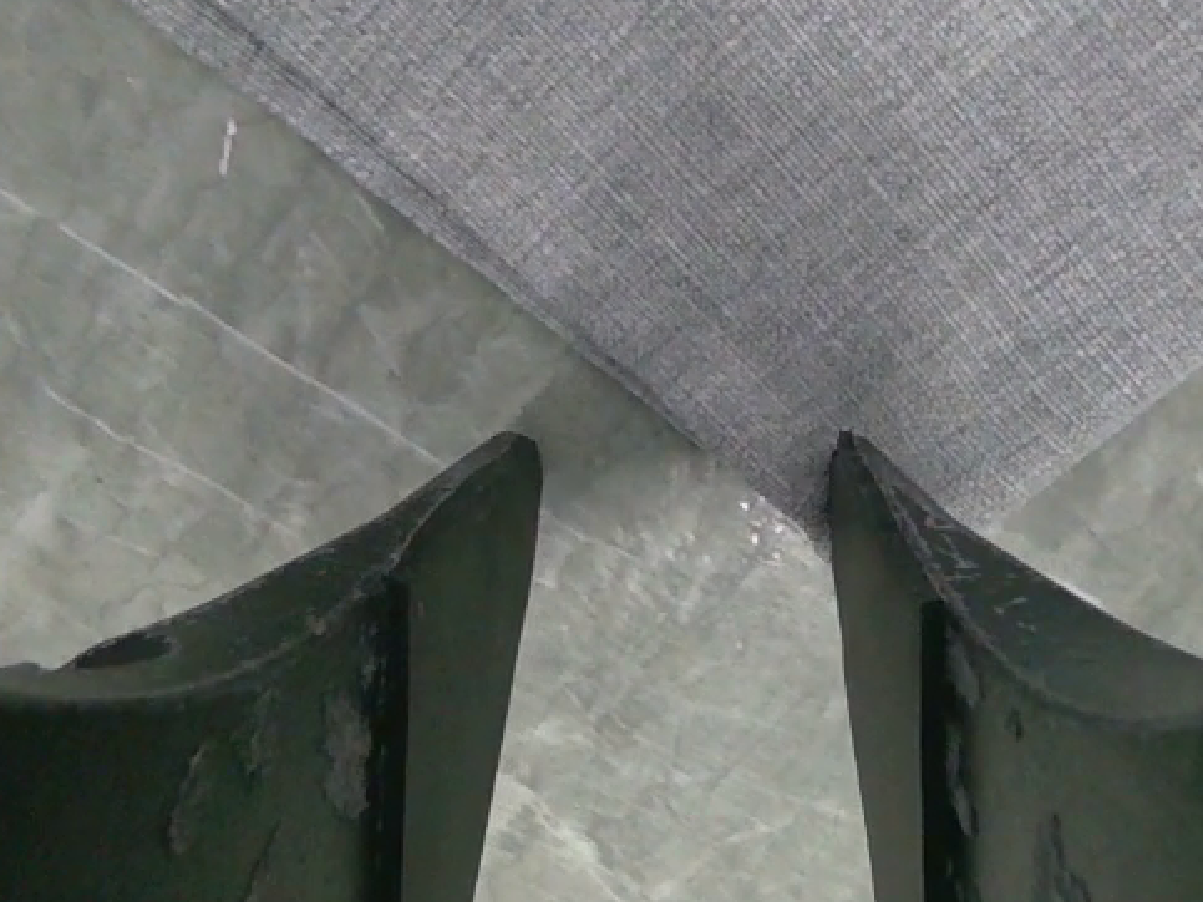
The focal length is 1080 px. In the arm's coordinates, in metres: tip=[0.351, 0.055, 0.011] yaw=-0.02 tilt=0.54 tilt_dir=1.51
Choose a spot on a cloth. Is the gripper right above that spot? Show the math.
Cloth: at (897, 48)
Going straight down, the gripper lands at: (678, 437)
Error right in the image ≈ 0.027 m
Error up in the image ≈ 0.055 m
Image right, in the arm's axes = (cos(yaw), sin(yaw)) = (cos(-0.02), sin(-0.02)) = (1.000, -0.020)
Image up, in the arm's axes = (-sin(yaw), cos(yaw)) = (0.020, 1.000)
Move = error right · image right + error up · image up = 0.027 · (1.000, -0.020) + 0.055 · (0.020, 1.000) = (0.028, 0.054) m
Goal = tip + move = (0.351, 0.055) + (0.028, 0.054) = (0.379, 0.109) m
Length of the move = √(0.028² + 0.054²) = 0.061 m
Lined up (within 0.02 m)? 0.061 ≥ 0.02, so no
